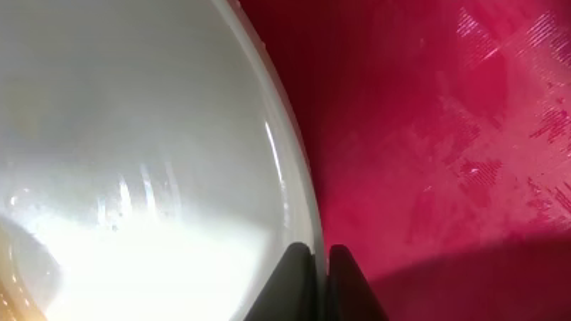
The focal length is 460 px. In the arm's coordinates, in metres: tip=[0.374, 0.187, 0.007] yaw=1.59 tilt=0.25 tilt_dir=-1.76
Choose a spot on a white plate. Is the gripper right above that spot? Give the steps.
White plate: at (54, 14)
Going straight down, the gripper lands at: (331, 225)
Offset right in the image ~ -0.064 m
Offset up in the image ~ 0.046 m
Image right, in the arm's axes = (cos(yaw), sin(yaw)) = (cos(1.59), sin(1.59)) = (-0.019, 1.000)
Image up, in the arm's axes = (-sin(yaw), cos(yaw)) = (-1.000, -0.019)
Move = offset right * image right + offset up * image up = -0.064 * (-0.019, 1.000) + 0.046 * (-1.000, -0.019) = (-0.045, -0.065) m
New position = tip + move = (0.374, 0.187) + (-0.045, -0.065) = (0.329, 0.122) m
Length of the move = sqrt((-0.045)**2 + (-0.065)**2) = 0.079 m
Lined up (within 0.02 m)? 0.079 >= 0.02, so no
